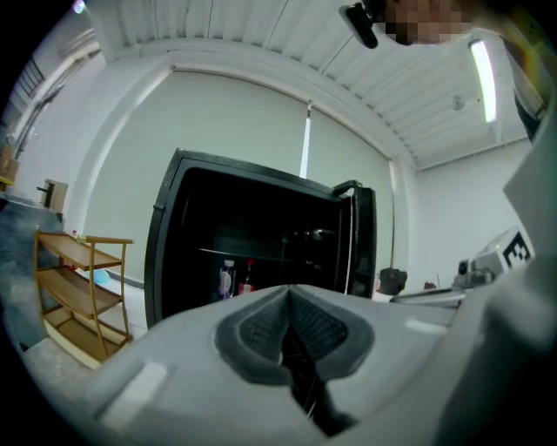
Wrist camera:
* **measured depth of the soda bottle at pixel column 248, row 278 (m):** 0.425
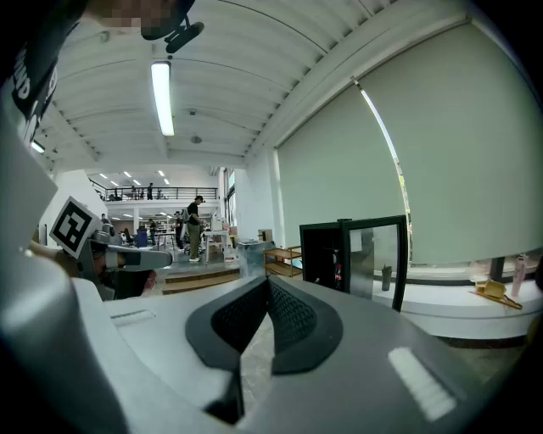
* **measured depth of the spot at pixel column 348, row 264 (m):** 0.533
